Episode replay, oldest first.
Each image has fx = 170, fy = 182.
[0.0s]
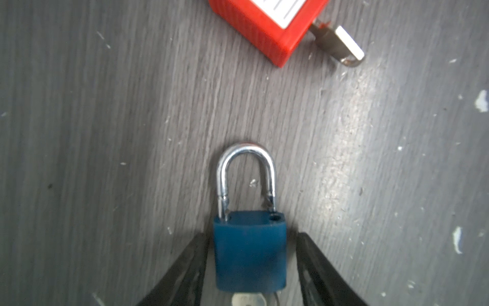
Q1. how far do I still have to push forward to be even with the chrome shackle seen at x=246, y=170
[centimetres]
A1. 1.7 cm

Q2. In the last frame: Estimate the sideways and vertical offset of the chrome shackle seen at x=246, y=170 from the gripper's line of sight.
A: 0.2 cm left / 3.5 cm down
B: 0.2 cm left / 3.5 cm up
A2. B

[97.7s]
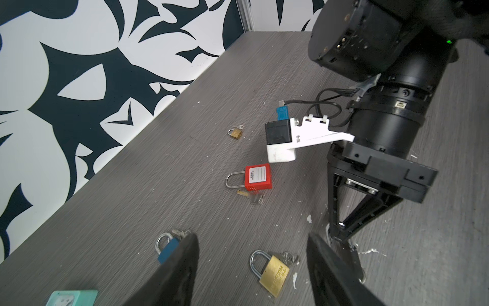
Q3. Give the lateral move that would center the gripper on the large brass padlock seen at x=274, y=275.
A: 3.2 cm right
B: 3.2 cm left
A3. A

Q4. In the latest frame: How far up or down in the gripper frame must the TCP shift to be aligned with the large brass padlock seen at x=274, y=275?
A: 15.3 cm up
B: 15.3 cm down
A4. B

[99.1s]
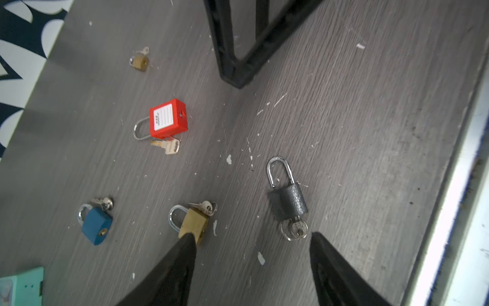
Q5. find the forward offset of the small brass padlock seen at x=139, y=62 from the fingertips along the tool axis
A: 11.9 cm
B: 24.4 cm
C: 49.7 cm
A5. B

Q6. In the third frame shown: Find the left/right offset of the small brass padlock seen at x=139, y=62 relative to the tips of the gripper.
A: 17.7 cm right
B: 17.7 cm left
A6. B

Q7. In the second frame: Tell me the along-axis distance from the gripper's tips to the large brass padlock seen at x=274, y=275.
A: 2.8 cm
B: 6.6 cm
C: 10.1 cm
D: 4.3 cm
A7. B

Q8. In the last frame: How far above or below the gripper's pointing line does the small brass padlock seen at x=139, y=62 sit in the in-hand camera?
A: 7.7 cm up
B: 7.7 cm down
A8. A

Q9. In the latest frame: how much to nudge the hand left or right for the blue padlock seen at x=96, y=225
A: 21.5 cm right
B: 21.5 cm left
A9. B

